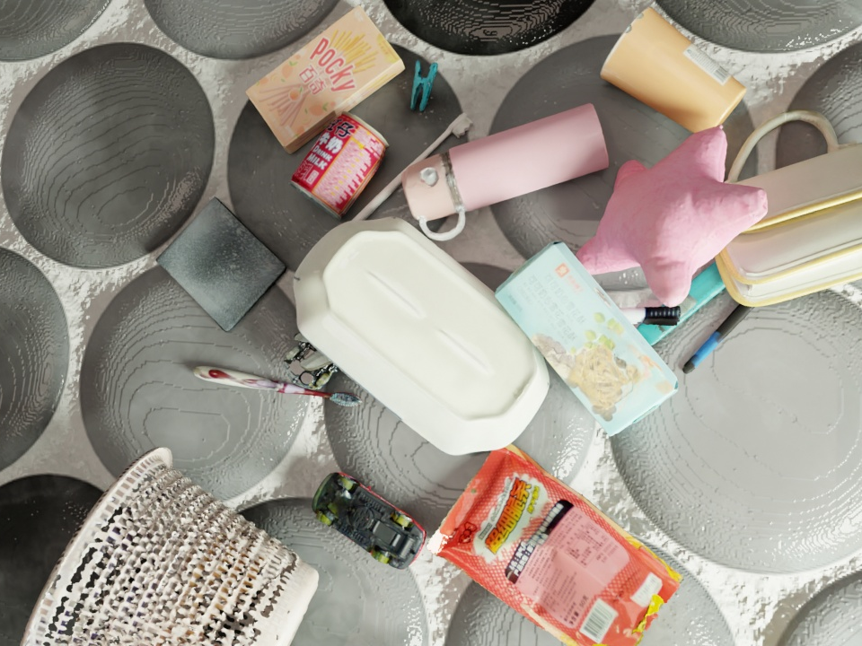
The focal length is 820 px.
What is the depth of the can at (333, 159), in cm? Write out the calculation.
Edge pixels: (370, 125), (315, 202)
Physical span across the view: about 9.7 cm
Span in the image = sqrt((370 - 315)^2 + (202 - 125)^2) = 95 px
Distance = focal length * physical span / span in the image = 820 * 9.7 / 95 = 83.7 cm
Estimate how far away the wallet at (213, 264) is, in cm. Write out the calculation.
Edge pixels: (184, 228), (257, 301)
Physical span across the view: about 11.1 cm
Span in the image = sqrt((257 - 184)^2 + (301 - 228)^2) = 103 px
Distance = focal length * physical span / span in the image = 820 * 11.1 / 103 = 88.4 cm
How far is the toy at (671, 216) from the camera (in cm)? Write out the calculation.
Edge pixels: (724, 130), (589, 272)
Physical span across the view: about 17.5 cm
Span in the image = sqrt((724 - 589)^2 + (272 - 130)^2) = 196 px
Distance = focal length * physical span / span in the image = 820 * 17.5 / 196 = 73.2 cm
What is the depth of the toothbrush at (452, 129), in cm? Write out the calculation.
Edge pixels: (364, 220), (469, 118)
Physical span across the view: about 15.3 cm
Span in the image = sqrt((469 - 364)^2 + (220 - 118)^2) = 146 px
Distance = focal length * physical span / span in the image = 820 * 15.3 / 146 = 85.9 cm
